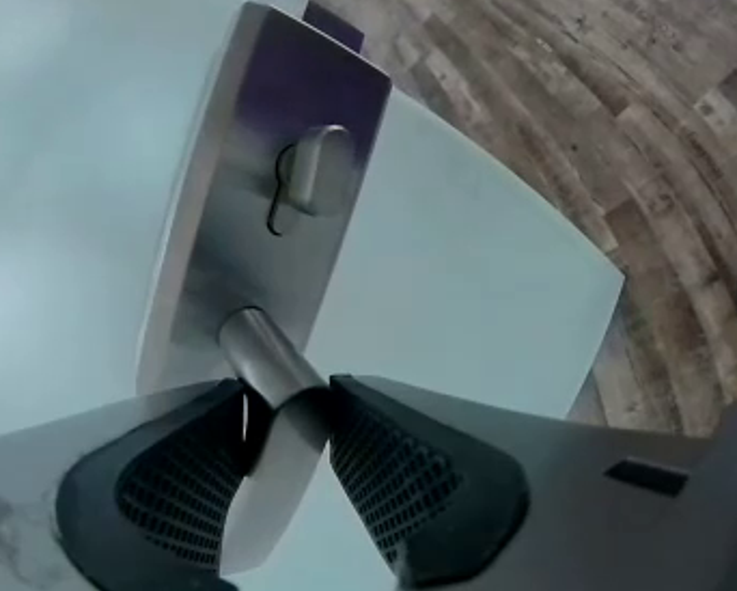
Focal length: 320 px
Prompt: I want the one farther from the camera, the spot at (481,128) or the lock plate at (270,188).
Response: spot at (481,128)

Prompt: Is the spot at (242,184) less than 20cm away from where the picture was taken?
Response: Yes

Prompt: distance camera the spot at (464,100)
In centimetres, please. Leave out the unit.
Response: 114.5

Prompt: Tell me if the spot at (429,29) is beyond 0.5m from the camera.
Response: Yes

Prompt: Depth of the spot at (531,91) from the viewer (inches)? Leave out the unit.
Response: 38.0

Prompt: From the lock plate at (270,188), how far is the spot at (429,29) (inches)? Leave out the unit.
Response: 67.3

